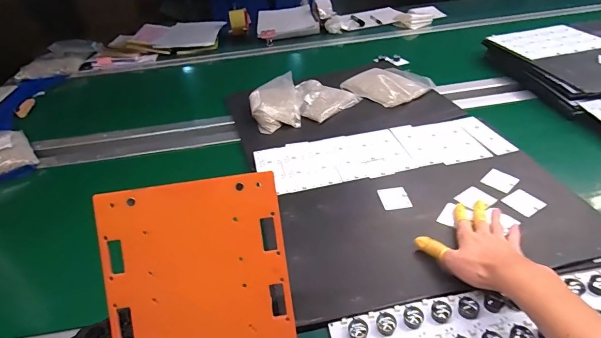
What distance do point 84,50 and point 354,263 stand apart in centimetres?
122.7

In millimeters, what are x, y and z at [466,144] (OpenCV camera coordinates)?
(317, -48, 686)

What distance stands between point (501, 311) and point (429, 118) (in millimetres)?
436

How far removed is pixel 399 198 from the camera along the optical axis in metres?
0.584

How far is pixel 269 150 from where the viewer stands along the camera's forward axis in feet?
2.315

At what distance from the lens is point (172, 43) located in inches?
48.50

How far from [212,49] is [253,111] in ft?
1.887

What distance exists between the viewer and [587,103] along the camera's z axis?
0.722m

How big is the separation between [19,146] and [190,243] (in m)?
0.695

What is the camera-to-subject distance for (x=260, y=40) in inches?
50.21

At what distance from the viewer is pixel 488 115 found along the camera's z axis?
0.796 meters

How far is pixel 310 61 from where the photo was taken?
131.9 centimetres

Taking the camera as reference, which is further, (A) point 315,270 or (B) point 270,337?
(A) point 315,270

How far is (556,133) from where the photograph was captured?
2.354 ft

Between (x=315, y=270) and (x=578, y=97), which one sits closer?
(x=315, y=270)

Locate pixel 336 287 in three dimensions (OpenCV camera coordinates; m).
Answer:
(0.047, 0.155, 0.469)

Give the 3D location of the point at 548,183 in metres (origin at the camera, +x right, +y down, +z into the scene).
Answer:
(0.402, 0.023, 0.581)

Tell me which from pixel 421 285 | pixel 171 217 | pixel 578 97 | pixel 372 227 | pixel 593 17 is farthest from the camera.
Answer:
pixel 593 17

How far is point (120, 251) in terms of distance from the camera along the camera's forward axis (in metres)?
0.319

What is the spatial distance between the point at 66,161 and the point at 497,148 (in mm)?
875

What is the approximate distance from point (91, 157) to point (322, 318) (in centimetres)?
61.7

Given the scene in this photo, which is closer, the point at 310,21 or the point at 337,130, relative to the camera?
the point at 337,130

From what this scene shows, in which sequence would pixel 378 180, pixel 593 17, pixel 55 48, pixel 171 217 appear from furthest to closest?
pixel 55 48, pixel 593 17, pixel 378 180, pixel 171 217
